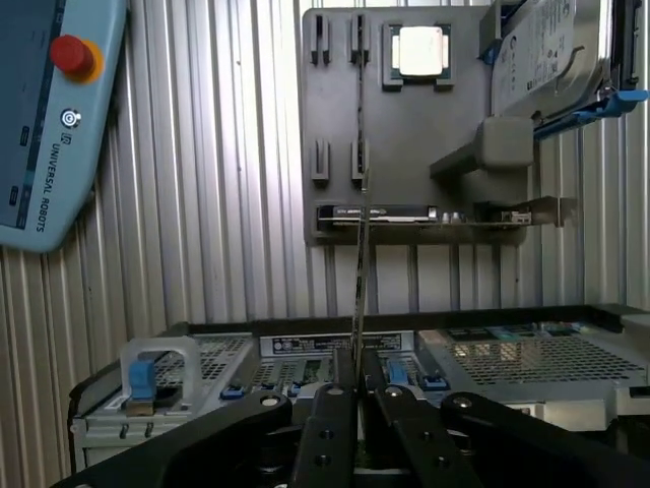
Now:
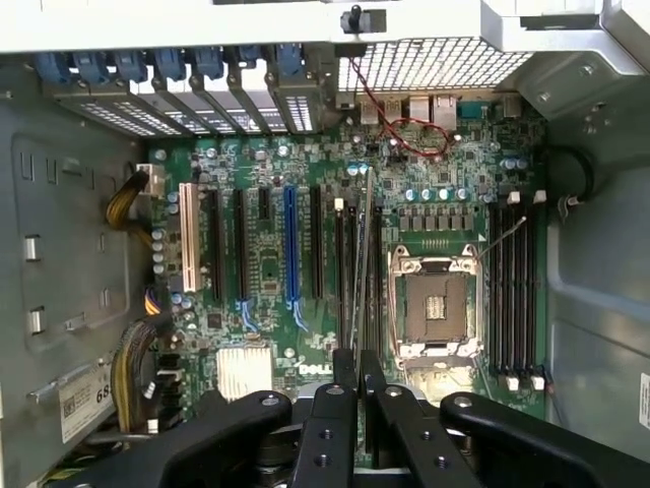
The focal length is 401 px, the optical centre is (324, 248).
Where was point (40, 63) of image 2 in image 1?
hidden
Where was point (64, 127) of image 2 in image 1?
hidden
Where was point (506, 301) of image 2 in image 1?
out of view
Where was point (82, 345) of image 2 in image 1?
out of view
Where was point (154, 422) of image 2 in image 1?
out of view
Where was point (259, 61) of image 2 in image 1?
hidden
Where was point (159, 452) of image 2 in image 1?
on the gripper
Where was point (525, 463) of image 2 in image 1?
on the gripper
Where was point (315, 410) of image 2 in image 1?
on the gripper
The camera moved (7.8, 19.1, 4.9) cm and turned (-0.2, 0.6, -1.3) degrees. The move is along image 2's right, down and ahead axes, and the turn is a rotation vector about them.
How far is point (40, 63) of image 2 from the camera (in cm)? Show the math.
In image 1: hidden, so can't triangulate
Depth ~ 19.5 cm
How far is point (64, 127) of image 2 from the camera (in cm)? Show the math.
In image 1: hidden, so can't triangulate
Depth ~ 23.2 cm
